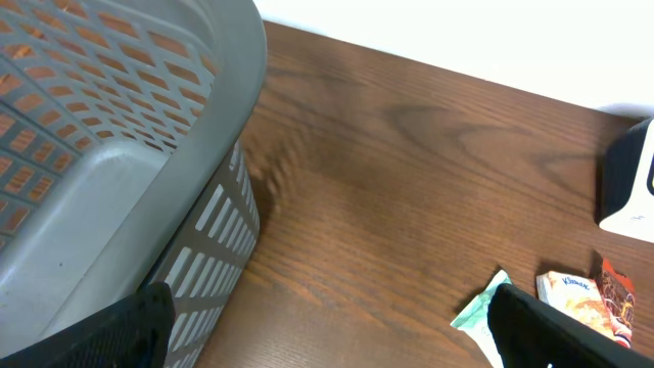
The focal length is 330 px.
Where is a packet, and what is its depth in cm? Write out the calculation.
Position in the image: (614, 282)
Opposite edges: (606, 260), (631, 337)
Apparent size = √((631 - 606)² + (337 - 260)²) = 81 px
True size ≈ 8.2 cm
Depth = focal length × true size / apparent size = 330 × 8.2 / 81 = 33.4 cm
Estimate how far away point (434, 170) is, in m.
0.41
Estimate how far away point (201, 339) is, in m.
0.30
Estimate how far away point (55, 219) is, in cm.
35.5
